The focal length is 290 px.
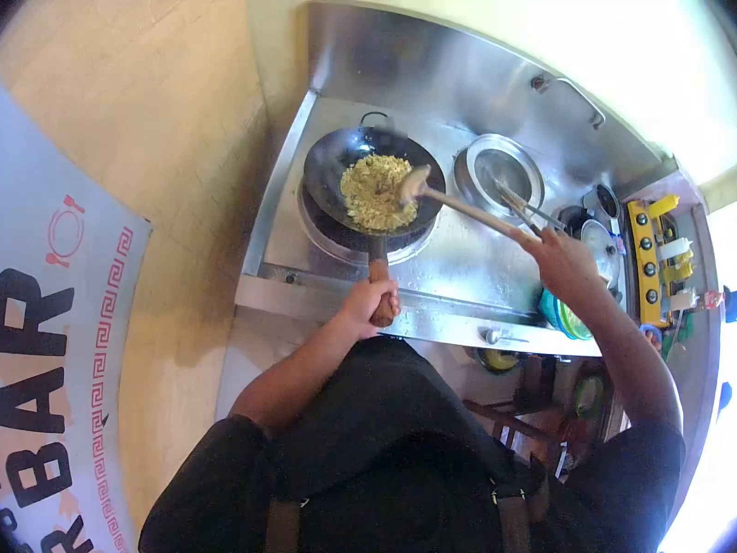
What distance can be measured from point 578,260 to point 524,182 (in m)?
0.679

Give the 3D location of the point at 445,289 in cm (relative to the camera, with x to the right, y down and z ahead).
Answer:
(21.0, 3.6, 76.2)

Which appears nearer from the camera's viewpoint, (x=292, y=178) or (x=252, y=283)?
(x=252, y=283)

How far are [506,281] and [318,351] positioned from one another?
2.031ft

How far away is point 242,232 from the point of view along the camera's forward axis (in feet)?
3.903

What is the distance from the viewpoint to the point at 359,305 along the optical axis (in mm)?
474

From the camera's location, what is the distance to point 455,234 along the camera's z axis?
792 mm

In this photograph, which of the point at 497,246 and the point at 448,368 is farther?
the point at 448,368

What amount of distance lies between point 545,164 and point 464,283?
654 mm

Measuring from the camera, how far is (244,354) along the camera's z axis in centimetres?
104.5

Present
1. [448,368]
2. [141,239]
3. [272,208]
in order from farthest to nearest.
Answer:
[448,368], [272,208], [141,239]

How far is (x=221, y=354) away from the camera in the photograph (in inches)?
46.18

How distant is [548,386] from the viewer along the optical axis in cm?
122.6

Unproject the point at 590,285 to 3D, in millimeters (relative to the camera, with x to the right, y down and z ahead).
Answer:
(277, 12, 276)

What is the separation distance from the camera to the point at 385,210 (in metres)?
0.685

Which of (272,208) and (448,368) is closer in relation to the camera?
(272,208)

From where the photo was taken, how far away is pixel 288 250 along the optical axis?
0.739 metres

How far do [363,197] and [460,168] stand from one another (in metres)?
0.347

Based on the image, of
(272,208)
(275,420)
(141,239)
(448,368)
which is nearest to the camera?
(275,420)

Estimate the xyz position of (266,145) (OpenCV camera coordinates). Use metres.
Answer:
(-0.481, -0.619, 1.187)

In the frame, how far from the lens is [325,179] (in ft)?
2.129

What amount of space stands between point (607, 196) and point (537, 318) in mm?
687

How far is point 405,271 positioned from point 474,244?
0.735 ft
